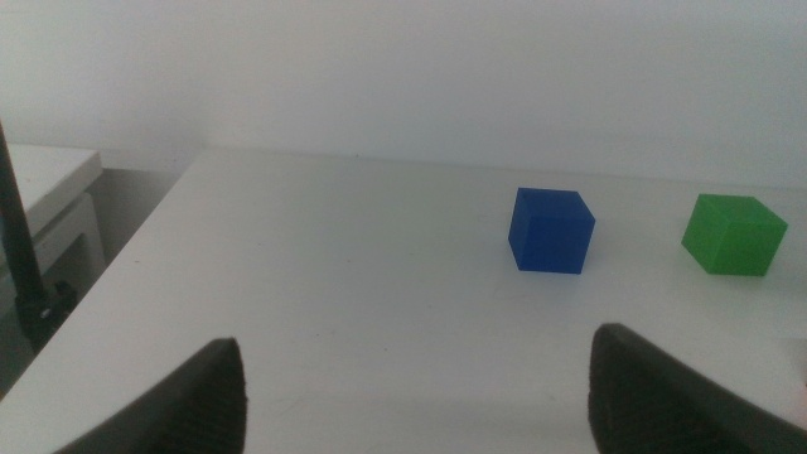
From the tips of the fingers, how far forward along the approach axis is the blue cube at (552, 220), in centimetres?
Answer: 30.7 centimetres.
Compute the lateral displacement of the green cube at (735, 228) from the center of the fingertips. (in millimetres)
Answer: Right by 259 millimetres.
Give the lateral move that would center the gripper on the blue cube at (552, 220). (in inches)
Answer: Right by 4.4 inches.
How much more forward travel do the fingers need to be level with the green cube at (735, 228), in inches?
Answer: 12.5 inches.
